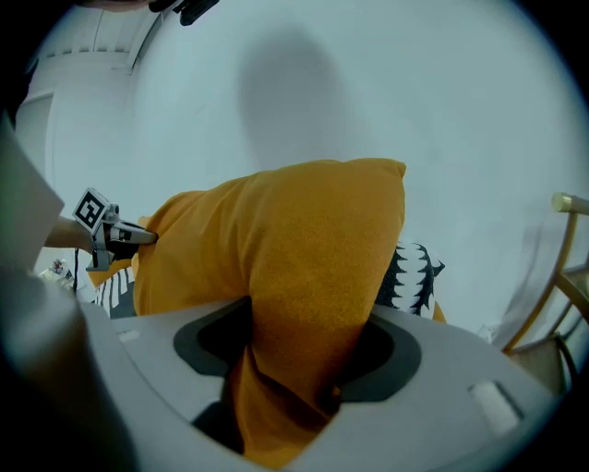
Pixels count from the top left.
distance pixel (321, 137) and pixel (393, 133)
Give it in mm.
111 mm
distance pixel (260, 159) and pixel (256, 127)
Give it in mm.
68 mm
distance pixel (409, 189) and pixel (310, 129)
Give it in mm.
183 mm
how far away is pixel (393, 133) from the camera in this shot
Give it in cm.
14.7 cm
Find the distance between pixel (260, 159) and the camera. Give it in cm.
25.6 cm
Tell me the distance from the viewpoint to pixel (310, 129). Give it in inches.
7.7 in
